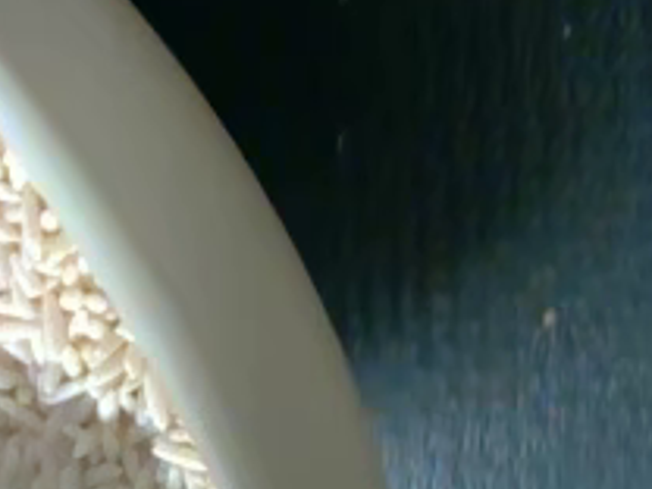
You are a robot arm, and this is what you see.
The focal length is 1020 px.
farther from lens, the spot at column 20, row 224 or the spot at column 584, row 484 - The spot at column 584, row 484
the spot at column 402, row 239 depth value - 15.0 centimeters
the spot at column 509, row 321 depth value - 15.1 centimeters
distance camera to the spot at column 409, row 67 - 13.9 centimeters
